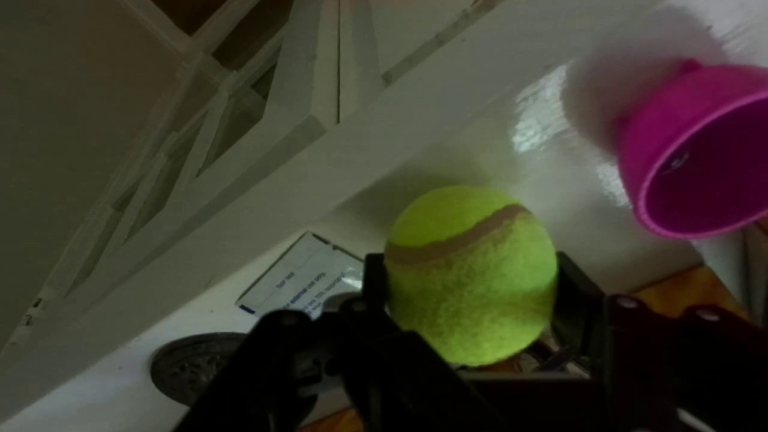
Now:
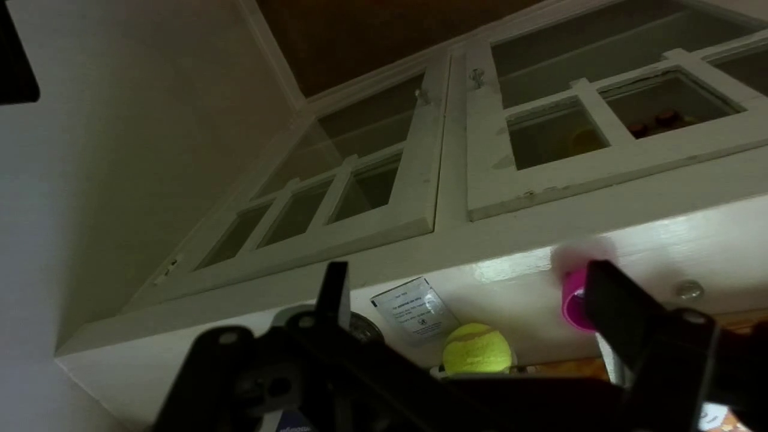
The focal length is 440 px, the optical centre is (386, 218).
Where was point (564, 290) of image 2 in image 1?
[624, 160]
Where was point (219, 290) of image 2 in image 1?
[42, 345]
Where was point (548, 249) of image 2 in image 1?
[558, 76]
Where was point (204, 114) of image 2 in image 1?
[33, 89]
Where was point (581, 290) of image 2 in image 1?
[672, 147]
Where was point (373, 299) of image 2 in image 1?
[241, 302]
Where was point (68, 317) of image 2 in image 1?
out of view
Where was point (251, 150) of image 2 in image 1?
[129, 118]
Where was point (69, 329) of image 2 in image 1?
out of view
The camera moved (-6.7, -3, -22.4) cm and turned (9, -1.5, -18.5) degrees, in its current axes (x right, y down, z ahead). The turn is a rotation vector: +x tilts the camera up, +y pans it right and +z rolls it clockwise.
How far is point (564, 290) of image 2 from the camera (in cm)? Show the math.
In image 1: (624, 160)
Lens distortion: small
Without the rotation = (624, 160) rotated by (-9, 1.5, 18.5) degrees = (635, 310)
Parallax in x = 635 - 564 = 71 px
Pixels from centre = 635 - 386 = 249 px
Depth = (focal length * move right - pixels from centre * move ahead) / parallax = (440 * (-6.7) - 249 * (-22.4)) / 71 = (-2948 - (-5577.6)) / 71 = 2629.6 / 71 = 37.0 cm
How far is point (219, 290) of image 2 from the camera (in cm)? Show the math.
In image 1: (42, 345)
Lens distortion: small
Without the rotation = (42, 345) rotated by (-9, 1.5, 18.5) degrees = (14, 300)
Parallax in x = 14 - 219 = -205 px
Pixels from centre = 14 - 386 = -372 px
Depth = (focal length * move right - pixels from centre * move ahead) / parallax = (440 * (-6.7) - (-372) * (-22.4)) / (-205) = (-2948 - 8332.8) / (-205) = -11280.8 / (-205) = 55.0 cm
